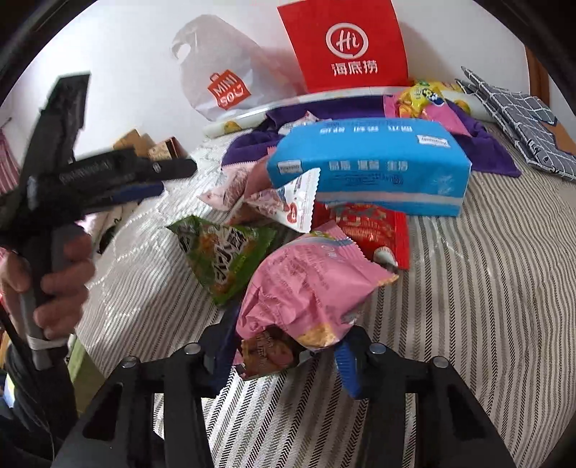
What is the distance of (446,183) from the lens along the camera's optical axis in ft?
0.39

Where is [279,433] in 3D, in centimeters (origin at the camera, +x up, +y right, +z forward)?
(-9.7, -0.2, 8.7)

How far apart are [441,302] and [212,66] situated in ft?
1.79

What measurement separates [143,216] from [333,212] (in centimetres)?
32.3

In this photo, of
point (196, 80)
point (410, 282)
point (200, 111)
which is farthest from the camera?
point (200, 111)

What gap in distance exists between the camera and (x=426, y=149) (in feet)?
0.38

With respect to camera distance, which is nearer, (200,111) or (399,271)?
(399,271)

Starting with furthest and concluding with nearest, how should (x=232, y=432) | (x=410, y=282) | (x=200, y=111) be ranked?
(x=200, y=111)
(x=410, y=282)
(x=232, y=432)

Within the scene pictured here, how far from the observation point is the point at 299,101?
0.36 metres

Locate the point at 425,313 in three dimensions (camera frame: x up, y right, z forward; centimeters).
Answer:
(-3.7, 8.3, 10.7)

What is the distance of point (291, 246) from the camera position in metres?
0.10

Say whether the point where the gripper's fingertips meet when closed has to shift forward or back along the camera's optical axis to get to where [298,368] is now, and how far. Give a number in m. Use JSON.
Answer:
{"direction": "back", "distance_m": 0.018}

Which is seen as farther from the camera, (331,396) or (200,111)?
(200,111)

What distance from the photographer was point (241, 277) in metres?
0.15

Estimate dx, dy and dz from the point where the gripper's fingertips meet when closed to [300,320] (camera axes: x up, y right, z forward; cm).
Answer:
(1.0, 0.5, -4.8)

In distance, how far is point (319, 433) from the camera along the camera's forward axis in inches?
3.26

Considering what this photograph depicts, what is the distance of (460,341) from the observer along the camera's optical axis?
3.44 inches

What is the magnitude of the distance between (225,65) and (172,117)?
0.44m

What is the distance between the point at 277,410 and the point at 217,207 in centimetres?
21.5

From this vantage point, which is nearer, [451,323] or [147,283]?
[451,323]

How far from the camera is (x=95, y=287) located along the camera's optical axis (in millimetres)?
237

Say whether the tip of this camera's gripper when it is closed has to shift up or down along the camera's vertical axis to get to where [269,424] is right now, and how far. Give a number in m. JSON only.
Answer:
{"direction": "down", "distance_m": 0.058}

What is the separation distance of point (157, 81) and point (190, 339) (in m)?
0.86

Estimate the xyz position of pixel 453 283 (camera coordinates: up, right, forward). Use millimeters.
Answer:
(-21, 107, 110)

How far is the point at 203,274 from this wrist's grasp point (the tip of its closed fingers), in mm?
68

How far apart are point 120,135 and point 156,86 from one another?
398mm

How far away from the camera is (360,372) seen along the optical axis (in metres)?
0.07
